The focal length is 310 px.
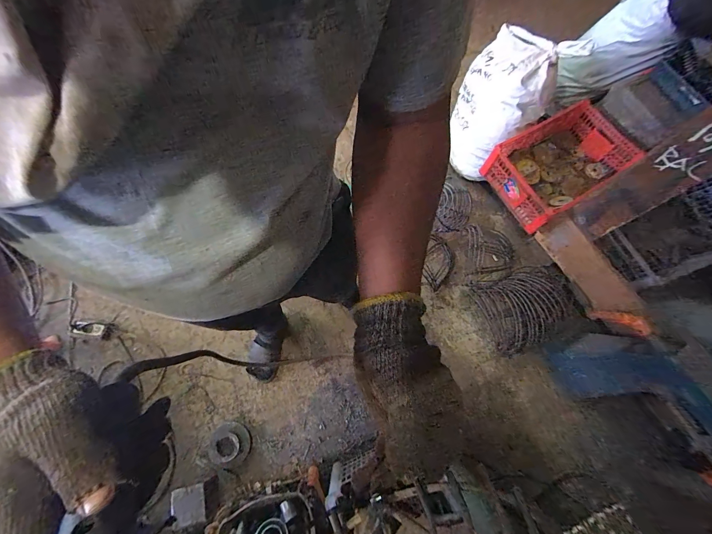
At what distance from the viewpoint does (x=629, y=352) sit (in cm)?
90.1

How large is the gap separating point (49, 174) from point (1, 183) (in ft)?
0.07

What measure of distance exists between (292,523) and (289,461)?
0.20m

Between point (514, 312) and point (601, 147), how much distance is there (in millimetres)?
686

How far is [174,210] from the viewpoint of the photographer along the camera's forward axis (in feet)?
0.69

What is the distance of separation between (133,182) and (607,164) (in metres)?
1.46

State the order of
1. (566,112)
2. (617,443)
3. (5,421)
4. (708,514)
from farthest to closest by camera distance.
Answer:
1. (566,112)
2. (617,443)
3. (708,514)
4. (5,421)

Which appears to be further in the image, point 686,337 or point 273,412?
point 273,412

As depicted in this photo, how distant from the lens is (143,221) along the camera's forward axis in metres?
0.21

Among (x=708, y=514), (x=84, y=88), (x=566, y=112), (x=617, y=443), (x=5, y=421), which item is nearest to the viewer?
(x=84, y=88)

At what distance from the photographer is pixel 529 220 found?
1127 mm

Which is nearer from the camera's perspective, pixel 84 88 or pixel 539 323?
pixel 84 88

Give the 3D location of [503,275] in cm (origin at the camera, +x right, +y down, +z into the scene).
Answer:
(57.3, 3.3, 120.8)

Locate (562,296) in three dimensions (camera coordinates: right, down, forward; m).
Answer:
(0.719, 0.103, 1.084)

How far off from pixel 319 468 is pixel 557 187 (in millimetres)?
1297

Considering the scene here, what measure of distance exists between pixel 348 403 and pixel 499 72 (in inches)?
50.27

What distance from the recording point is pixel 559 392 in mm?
1071

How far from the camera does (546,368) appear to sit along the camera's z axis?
1.11 metres

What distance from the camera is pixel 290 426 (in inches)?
42.34

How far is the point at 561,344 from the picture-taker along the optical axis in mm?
1073

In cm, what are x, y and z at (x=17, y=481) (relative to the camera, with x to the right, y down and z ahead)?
(-18.6, 11.8, 17.1)

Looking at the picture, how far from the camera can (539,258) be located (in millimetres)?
1202
